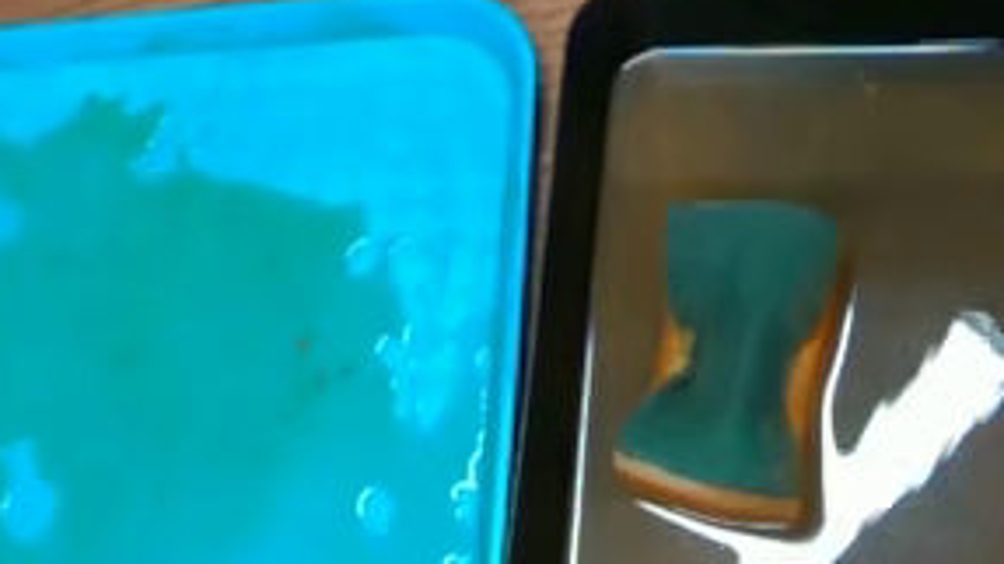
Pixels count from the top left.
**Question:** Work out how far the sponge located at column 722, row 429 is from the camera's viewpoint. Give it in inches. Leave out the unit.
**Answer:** 12.9

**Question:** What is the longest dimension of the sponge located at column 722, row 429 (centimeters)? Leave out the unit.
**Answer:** 9.7

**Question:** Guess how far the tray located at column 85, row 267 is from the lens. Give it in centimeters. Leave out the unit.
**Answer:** 45.4

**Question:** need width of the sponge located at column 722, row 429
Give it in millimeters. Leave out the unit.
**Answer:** 50

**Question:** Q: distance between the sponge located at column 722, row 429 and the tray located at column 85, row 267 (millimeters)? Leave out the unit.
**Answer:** 263

